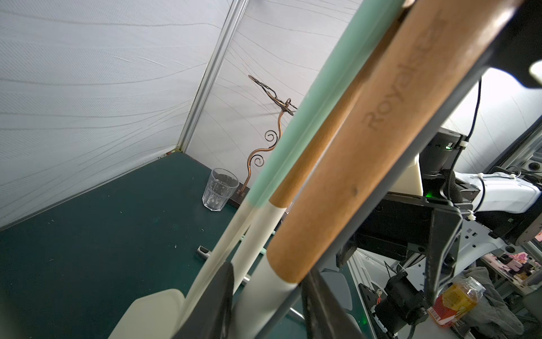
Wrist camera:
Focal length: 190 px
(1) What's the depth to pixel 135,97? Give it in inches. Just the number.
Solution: 15.7
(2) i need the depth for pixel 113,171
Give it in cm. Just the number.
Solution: 44.4
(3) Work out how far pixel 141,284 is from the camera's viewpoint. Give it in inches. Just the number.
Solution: 11.8
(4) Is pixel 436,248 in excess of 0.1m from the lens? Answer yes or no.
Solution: Yes.
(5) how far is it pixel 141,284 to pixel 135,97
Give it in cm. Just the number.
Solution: 33.2
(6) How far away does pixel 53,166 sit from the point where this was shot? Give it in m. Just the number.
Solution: 0.308
